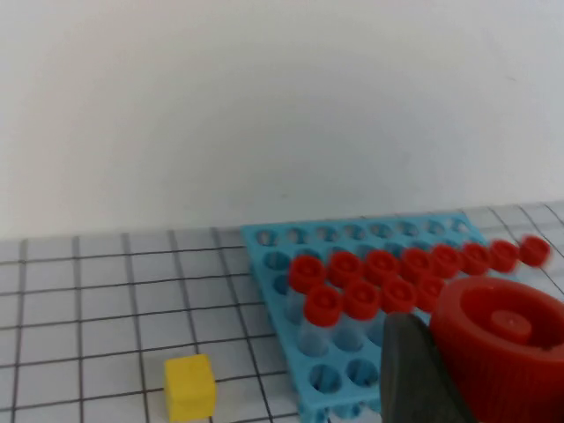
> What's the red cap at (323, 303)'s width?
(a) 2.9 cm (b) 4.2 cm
a
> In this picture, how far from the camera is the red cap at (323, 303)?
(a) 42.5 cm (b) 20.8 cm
a
